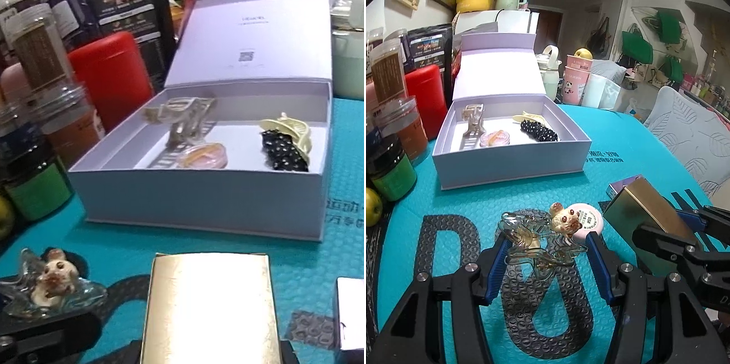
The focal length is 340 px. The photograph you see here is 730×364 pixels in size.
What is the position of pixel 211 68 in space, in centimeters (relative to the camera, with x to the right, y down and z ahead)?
(3.7, -15.7, 45.0)

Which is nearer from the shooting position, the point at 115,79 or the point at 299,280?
the point at 299,280

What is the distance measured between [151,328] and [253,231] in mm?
170

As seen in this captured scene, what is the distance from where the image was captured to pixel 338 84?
46.3 cm

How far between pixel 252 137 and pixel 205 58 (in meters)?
0.146

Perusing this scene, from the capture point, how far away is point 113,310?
22.7 centimetres

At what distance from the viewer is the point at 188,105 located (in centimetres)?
38.3

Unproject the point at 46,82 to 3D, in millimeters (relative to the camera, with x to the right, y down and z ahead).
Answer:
(-162, -126, 380)

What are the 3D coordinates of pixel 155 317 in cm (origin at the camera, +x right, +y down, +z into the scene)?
(-0.9, 4.4, 10.5)

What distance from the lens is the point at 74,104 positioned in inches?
15.15

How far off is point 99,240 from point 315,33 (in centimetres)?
37.9

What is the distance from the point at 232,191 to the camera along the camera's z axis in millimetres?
247

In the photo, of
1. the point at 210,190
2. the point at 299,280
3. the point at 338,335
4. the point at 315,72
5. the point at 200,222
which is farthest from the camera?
the point at 315,72

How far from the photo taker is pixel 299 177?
0.219 metres

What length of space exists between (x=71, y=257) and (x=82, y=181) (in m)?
0.069

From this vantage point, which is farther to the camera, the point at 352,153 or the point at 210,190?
the point at 352,153

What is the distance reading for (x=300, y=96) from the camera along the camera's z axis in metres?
0.398

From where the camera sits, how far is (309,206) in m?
0.227

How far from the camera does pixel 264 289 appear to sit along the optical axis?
110 mm

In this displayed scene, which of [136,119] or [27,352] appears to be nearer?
[27,352]

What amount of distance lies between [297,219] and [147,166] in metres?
0.205

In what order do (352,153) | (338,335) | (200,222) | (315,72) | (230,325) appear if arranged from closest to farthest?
(230,325)
(338,335)
(200,222)
(352,153)
(315,72)

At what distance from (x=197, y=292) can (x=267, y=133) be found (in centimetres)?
27.2
